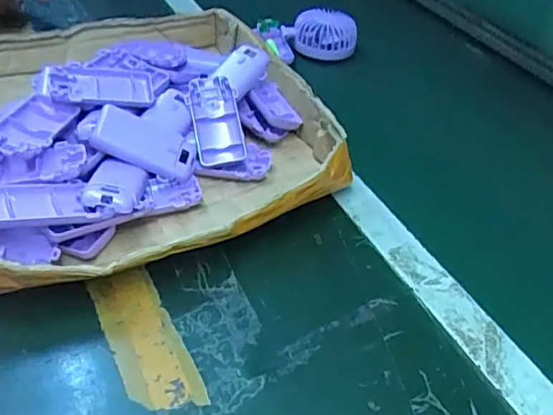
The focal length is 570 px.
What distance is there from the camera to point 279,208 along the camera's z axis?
1.605ft

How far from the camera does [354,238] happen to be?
52.3cm

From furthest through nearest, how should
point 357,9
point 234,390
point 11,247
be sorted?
point 357,9, point 11,247, point 234,390

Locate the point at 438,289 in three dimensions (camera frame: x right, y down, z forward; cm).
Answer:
(13.6, 6.9, 47.8)

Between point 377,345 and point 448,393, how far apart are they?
6.2cm

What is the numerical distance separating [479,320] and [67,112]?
0.41 metres

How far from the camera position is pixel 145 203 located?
49.6cm

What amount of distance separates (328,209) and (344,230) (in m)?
0.03

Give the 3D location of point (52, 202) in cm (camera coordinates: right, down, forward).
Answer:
(-18.0, -0.4, 46.3)

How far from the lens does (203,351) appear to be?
0.42 meters

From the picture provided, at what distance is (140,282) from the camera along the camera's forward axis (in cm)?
47.4

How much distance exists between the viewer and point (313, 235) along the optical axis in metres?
0.52

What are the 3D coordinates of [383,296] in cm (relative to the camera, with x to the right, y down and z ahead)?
(8.9, 7.4, 47.3)

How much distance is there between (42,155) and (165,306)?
17.3 cm

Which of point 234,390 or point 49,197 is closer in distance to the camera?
point 234,390

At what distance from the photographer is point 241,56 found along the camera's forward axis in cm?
63.2

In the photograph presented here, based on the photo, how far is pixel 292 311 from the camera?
454mm

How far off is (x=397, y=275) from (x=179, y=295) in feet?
0.61

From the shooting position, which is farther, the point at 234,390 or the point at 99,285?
the point at 99,285

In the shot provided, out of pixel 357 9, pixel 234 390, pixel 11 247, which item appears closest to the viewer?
pixel 234 390

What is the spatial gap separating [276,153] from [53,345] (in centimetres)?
29.2

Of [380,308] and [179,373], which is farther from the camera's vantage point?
[380,308]

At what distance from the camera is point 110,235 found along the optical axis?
1.592 feet
